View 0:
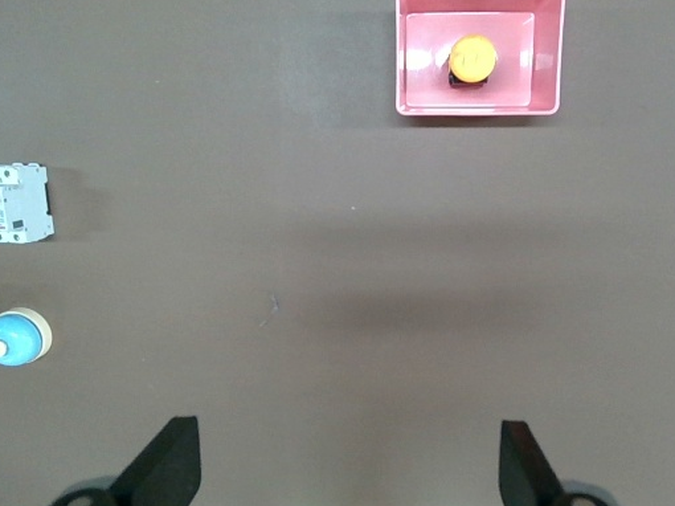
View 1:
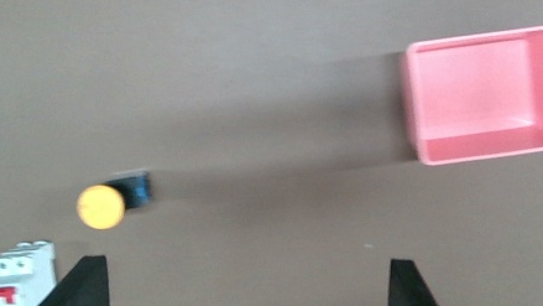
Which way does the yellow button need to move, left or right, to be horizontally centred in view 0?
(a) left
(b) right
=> (a)
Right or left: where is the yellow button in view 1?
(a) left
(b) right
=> (a)
